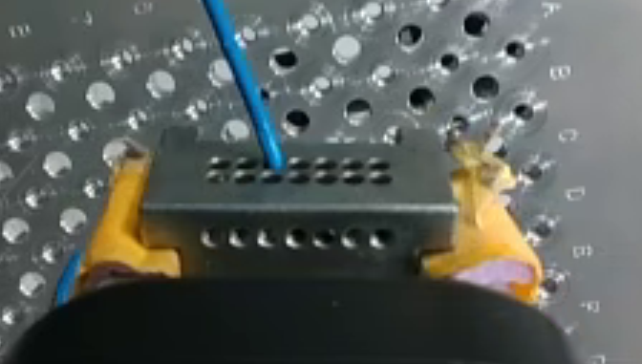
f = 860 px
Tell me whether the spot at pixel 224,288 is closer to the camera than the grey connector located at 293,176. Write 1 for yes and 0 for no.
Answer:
1
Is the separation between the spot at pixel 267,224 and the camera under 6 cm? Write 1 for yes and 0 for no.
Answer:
0
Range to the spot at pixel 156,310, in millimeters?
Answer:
85 mm
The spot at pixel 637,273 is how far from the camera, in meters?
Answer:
0.287 m
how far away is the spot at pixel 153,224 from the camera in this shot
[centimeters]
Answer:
11.9 cm
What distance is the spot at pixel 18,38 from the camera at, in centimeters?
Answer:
26.8 cm
